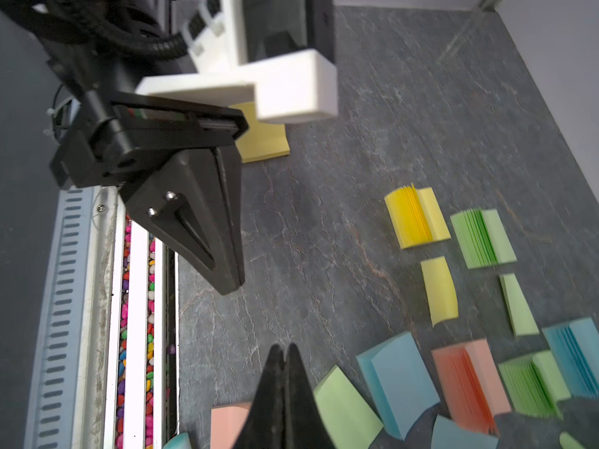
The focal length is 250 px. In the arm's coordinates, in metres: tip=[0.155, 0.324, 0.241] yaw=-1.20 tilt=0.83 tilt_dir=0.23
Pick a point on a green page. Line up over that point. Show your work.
Green page: pixel (524, 326)
Where the gripper would land: (255, 331)
Error right in the picture ≈ 0.375 m
Error up in the picture ≈ 0.004 m
Picture right, in the arm's axes = (cos(yaw), sin(yaw)) = (cos(-1.20), sin(-1.20)) = (0.362, -0.932)
Picture up, in the arm's axes = (-sin(yaw), cos(yaw)) = (0.932, 0.362)
Move = error right * picture right + error up * picture up = 0.375 * (0.362, -0.932) + 0.004 * (0.932, 0.362) = (0.139, -0.348) m
Goal = tip + move = (0.155, 0.324) + (0.139, -0.348) = (0.294, -0.024) m
Length of the move = sqrt(0.139^2 + (-0.348)^2) = 0.375 m
Lined up to begin with (within 0.02 m)? 0.375 >= 0.02, so no
